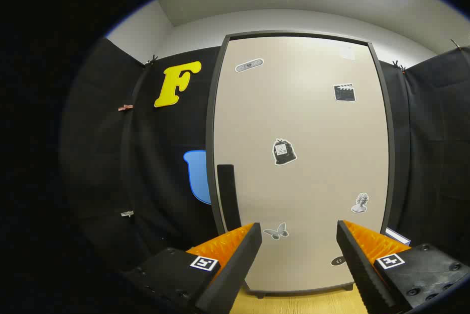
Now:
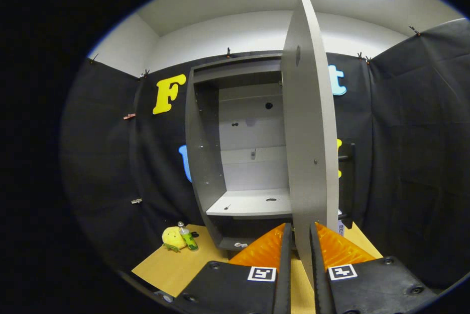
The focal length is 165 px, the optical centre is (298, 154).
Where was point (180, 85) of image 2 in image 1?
[192, 74]
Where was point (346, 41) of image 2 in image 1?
[381, 47]
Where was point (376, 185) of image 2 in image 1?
[411, 204]
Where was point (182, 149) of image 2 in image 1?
[188, 153]
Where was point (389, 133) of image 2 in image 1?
[428, 147]
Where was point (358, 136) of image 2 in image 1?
[397, 150]
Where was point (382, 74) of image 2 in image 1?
[420, 85]
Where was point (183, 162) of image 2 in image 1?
[188, 171]
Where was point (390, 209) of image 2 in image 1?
[422, 228]
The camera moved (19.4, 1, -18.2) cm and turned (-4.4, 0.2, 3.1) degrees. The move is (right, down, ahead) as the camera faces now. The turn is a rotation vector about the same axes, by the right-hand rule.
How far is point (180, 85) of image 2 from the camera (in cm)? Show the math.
In image 1: (192, 74)
Lens distortion: too large to triangulate
Depth ≈ 81.9 cm
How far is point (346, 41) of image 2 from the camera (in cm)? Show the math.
In image 1: (381, 47)
Lens distortion: too large to triangulate
Depth ≈ 98.7 cm
